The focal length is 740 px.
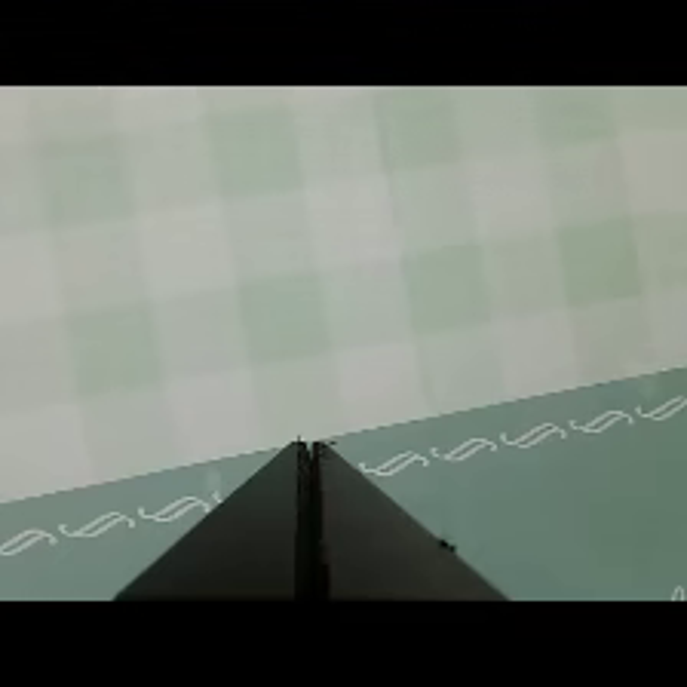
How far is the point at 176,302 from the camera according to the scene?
334 millimetres

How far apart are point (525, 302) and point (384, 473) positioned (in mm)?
106

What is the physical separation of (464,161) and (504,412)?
0.121 meters

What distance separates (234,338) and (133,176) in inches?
3.39

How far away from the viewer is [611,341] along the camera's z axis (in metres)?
0.355

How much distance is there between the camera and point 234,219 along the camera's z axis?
1.104 ft

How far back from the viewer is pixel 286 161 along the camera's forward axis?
0.339 m

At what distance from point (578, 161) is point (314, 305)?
14.5cm

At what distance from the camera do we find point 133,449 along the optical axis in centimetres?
33.2

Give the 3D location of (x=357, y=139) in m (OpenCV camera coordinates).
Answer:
(0.017, -0.100, 0.342)

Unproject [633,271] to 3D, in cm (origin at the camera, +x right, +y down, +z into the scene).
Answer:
(15.1, -4.1, 35.6)

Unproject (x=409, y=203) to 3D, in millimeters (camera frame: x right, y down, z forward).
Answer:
(42, -71, 345)

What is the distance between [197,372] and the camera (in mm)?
335

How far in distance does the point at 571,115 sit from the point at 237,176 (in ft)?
0.533

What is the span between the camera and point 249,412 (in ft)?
1.108

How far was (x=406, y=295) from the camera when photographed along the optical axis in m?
0.345

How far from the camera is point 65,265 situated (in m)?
0.329

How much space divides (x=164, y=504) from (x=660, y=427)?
0.239m
